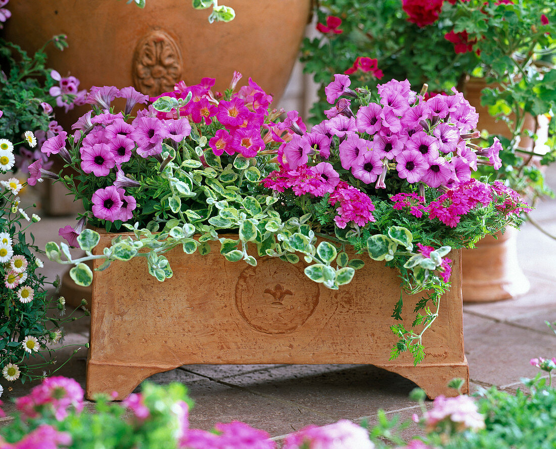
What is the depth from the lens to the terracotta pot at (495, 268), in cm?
296.3
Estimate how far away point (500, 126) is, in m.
2.966
